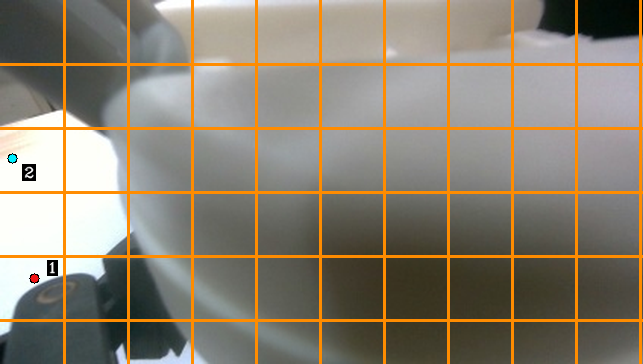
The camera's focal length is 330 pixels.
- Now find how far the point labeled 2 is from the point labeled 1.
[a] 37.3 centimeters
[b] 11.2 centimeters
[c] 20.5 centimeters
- b
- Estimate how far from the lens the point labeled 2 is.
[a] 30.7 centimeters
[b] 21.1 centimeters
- b
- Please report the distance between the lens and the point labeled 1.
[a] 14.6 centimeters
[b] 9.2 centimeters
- a
